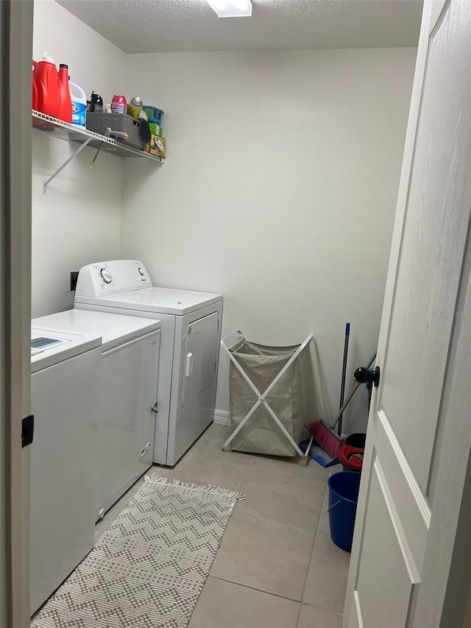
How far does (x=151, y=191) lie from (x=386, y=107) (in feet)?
5.19

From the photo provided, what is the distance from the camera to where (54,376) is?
1.57m

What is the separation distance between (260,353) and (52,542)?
5.65ft

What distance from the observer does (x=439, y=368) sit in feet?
2.64

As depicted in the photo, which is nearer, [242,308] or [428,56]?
[428,56]

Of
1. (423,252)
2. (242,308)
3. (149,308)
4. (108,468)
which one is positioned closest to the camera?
(423,252)

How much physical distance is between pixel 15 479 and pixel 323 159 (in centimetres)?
253

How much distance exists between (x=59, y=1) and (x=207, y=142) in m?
1.08

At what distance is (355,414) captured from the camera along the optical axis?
3.01 m

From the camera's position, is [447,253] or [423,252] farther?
[423,252]

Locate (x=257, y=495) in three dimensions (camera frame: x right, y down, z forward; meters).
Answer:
(0.12, 0.96, 2.41)

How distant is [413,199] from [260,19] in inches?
71.5

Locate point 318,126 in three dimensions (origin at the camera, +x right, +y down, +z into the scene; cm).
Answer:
(51, -115, 281)

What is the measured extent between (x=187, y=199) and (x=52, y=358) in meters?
1.82

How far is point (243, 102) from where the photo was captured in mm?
2896

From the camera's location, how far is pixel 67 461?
66.7 inches

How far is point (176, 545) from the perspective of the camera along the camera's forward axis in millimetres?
2004

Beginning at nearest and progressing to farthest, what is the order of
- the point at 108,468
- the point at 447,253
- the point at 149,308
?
the point at 447,253
the point at 108,468
the point at 149,308

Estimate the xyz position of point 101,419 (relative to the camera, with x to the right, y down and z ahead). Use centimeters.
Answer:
(-58, 46, 200)

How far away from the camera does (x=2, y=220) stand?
2.52 feet

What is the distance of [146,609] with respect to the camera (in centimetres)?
166

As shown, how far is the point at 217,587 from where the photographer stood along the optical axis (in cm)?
179

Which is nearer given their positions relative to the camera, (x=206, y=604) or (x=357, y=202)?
(x=206, y=604)
